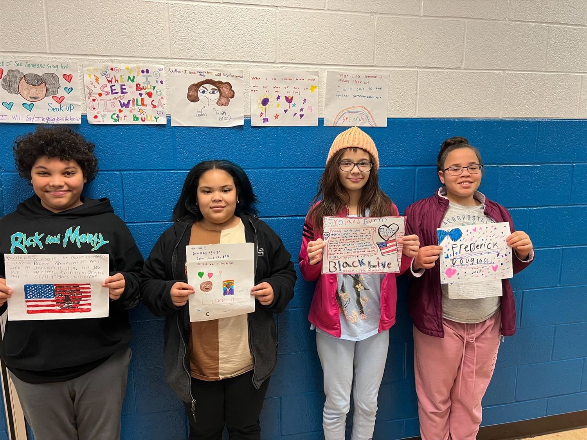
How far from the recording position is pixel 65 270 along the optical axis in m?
1.32

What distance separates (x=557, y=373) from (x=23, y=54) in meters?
3.12

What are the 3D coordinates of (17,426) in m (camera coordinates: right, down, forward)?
(-1.25, 0.93, 1.68)

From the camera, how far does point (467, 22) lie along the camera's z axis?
5.86 feet

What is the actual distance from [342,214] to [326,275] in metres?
0.28

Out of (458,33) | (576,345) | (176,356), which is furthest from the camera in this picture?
(576,345)

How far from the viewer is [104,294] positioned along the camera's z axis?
1.36m

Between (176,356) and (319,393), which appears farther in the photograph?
(319,393)

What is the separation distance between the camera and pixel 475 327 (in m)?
1.71

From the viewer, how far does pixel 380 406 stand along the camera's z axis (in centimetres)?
201

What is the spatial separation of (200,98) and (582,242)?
215cm

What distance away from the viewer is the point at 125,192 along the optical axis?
1624 millimetres

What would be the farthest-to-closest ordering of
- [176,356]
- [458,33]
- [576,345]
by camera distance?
[576,345], [458,33], [176,356]

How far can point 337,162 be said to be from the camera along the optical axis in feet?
5.23

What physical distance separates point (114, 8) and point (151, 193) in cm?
76

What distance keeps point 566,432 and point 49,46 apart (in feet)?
10.9

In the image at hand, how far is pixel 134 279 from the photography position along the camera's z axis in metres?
1.44

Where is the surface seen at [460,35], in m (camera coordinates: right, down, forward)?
(0.81, -0.89, 1.79)

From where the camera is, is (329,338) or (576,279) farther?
(576,279)

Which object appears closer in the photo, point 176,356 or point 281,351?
point 176,356

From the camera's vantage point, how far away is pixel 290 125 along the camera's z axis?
1.70 meters

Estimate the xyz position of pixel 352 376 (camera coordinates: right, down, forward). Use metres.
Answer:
(0.27, 0.72, 1.71)

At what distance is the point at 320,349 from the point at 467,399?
750mm
